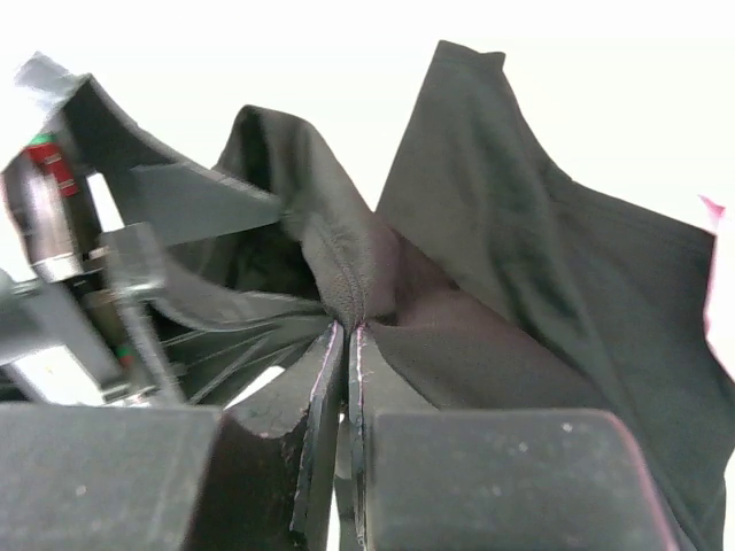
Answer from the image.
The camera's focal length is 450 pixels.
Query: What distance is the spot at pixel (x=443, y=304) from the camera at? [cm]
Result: 30.7
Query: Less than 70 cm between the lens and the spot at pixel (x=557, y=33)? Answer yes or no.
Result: yes
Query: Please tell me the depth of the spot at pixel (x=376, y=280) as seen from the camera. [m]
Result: 0.168
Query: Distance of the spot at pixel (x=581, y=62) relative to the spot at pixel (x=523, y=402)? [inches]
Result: 10.6
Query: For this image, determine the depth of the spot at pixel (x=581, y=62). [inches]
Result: 13.8
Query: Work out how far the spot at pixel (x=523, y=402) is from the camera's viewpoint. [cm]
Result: 27.3
